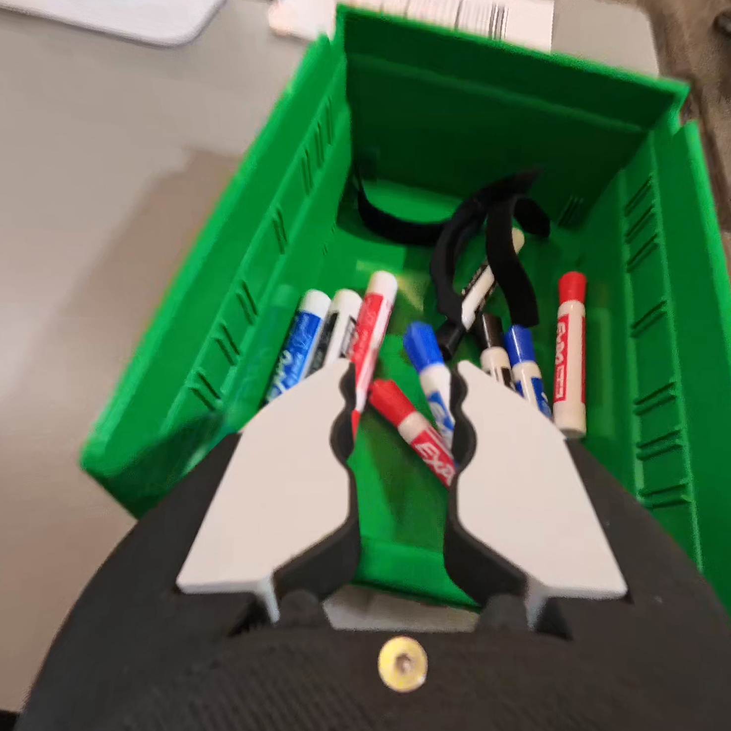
> Quick one: depth of the surface at column 313, row 234?
It's about 26.0 cm away.
> Can you see whether the surface at column 523, row 85 or the surface at column 352, row 523 is farther from the camera?
The surface at column 523, row 85.
> Say how far the surface at column 499, row 547 is from the surface at column 648, row 646.
About 2.4 cm apart.
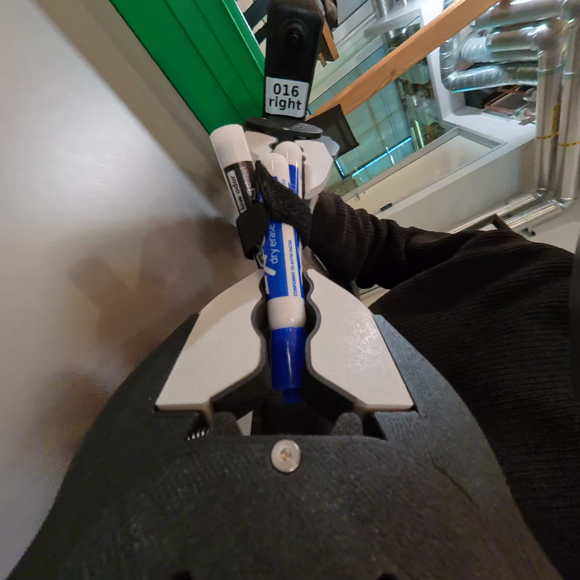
> Quick one: depth of the surface at column 19, row 391?
It's about 8.9 cm away.
> Can you see whether the surface at column 284, row 322 or the surface at column 242, row 110 is farther from the camera?
The surface at column 242, row 110.
> Say how far the surface at column 3, row 237 is from the surface at column 518, row 106.
About 433.5 cm apart.
